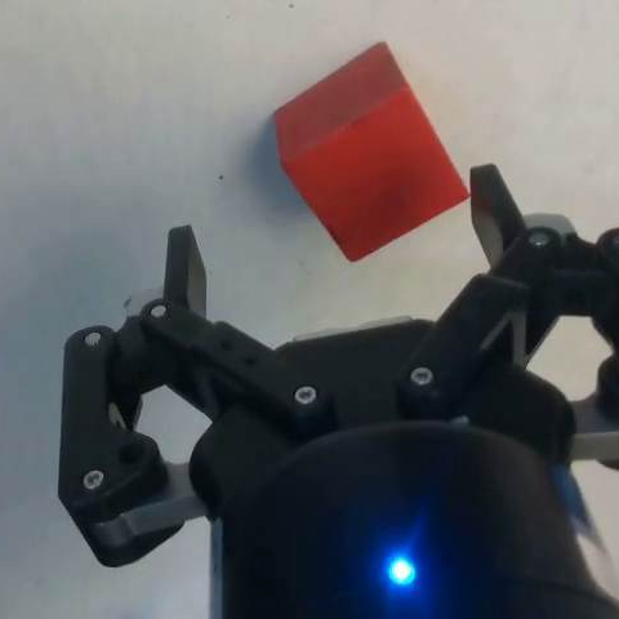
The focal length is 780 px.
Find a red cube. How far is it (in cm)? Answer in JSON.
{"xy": [365, 157], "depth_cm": 26.8}
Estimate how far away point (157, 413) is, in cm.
40.3
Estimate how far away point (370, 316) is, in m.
0.368
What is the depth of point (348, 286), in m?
0.359
